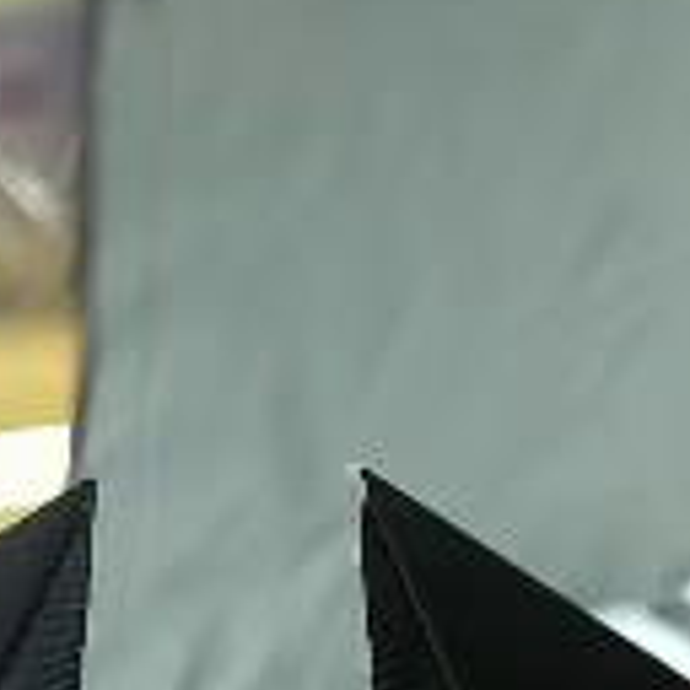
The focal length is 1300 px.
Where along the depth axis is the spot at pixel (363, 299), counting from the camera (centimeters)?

Maybe 28.5 centimeters.

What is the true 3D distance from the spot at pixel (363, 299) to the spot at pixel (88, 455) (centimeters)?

Estimated: 6.9 centimeters.

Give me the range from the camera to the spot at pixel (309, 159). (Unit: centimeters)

I'd estimate 25.3 centimeters.

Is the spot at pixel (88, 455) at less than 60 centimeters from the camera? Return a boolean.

true

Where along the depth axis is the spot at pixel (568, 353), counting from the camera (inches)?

Approximately 13.4 inches.

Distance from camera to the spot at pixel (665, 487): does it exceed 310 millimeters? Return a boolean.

true

